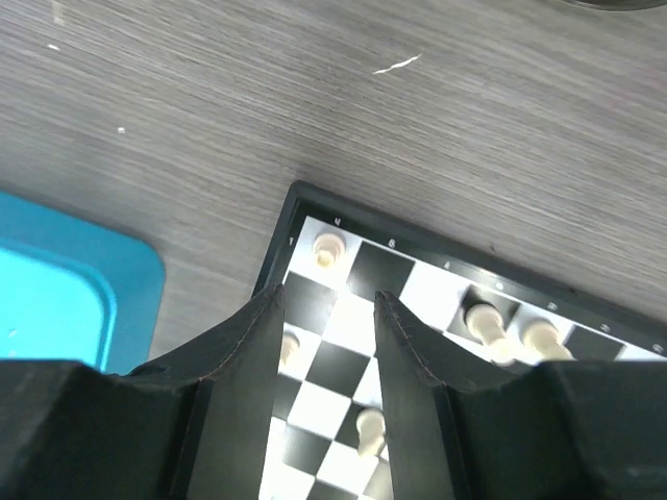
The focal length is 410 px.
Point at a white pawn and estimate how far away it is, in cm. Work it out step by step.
Position in the image: (485, 323)
Endpoints: (476, 305), (505, 363)
Size in the image = √((505 - 476)² + (363 - 305)²) = 65 px
Physical size ≈ 3.4 cm
Distance from the camera = focal length · physical size / size in the image = 410 · 3.4 / 65 = 21.4 cm
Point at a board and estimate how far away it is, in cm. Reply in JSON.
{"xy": [327, 385], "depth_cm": 24.5}
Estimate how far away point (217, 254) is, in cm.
24.7
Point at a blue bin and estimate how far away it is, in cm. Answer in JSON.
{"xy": [73, 275], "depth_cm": 19.4}
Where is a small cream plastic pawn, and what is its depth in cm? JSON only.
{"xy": [540, 338], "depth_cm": 21.5}
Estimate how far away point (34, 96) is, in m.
0.232
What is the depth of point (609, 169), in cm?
21.7
